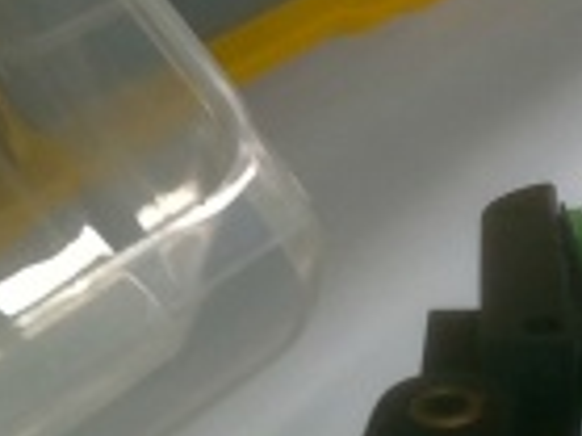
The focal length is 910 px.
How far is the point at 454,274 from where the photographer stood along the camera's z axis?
0.282 m

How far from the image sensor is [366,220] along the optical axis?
285 millimetres

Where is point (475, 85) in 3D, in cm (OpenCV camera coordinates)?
(6.3, -4.5, 30.4)

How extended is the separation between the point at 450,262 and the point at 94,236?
0.104 metres

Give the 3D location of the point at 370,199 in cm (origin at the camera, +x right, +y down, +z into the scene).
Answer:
(2.6, -0.6, 28.7)

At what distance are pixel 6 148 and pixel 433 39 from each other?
13.9cm

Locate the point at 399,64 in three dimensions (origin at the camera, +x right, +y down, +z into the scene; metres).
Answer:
(0.037, -0.051, 0.303)

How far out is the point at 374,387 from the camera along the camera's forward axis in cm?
26.9

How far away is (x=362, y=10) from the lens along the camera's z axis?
0.932ft

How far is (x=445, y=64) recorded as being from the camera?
1.001ft

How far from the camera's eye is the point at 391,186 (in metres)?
0.289

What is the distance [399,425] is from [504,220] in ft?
0.118

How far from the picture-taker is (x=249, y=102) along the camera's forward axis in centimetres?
29.1

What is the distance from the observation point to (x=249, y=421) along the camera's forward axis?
26.3 centimetres

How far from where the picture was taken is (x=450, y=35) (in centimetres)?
30.9
